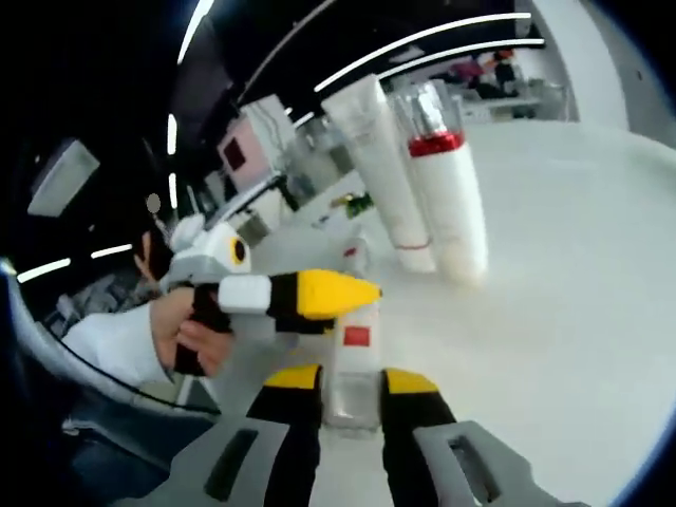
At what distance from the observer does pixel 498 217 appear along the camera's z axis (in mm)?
230

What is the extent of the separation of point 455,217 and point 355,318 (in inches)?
3.88

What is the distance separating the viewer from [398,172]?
16.3cm

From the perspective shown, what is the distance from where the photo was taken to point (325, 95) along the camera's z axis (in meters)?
3.819

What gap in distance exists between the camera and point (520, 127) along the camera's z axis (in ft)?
1.652

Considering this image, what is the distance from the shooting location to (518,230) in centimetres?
19.6

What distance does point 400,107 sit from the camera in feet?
0.396

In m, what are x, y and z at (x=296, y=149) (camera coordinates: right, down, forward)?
(-1.047, -2.169, 3.766)

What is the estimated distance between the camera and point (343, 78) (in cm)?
353.0

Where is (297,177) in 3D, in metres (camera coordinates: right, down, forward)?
(-1.036, -1.643, 3.981)

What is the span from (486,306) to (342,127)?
18.8 centimetres

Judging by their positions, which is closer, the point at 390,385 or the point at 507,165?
the point at 390,385

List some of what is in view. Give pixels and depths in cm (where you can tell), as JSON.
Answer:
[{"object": "red band", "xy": [436, 144]}, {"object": "white tube", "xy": [386, 169], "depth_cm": 16.5}, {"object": "small white bottle", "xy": [356, 364], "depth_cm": 10.2}]

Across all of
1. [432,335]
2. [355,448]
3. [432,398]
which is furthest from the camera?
[432,335]

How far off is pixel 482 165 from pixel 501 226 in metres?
0.233

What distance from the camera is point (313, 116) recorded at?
4.150 metres

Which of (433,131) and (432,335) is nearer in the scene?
(433,131)

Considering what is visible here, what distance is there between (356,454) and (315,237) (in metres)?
0.369
